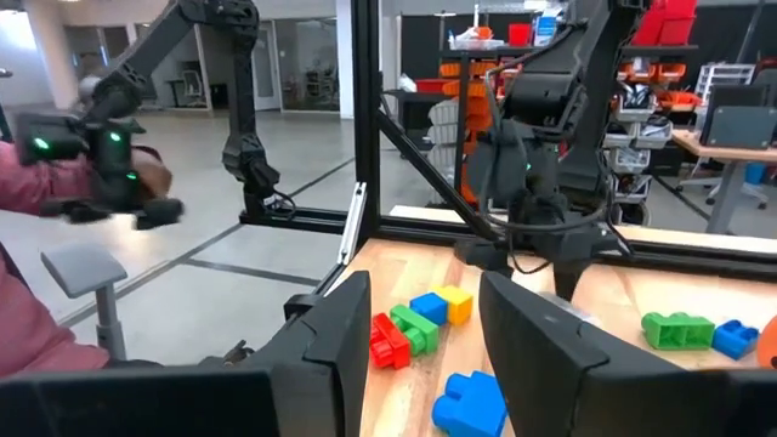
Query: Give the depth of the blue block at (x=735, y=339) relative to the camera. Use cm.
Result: ~43.5 centimeters
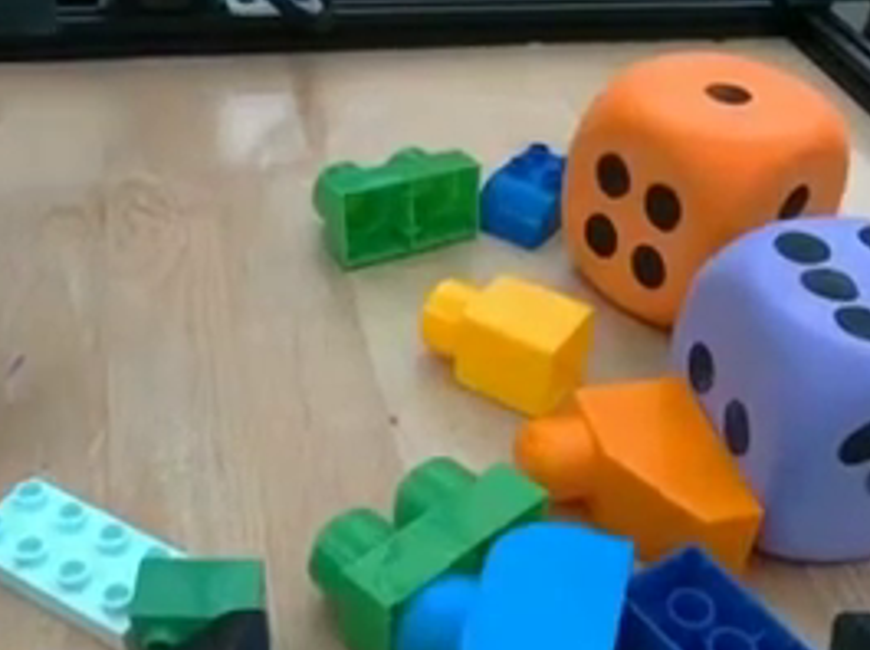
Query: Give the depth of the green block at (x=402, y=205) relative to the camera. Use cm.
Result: ~42.7 centimeters
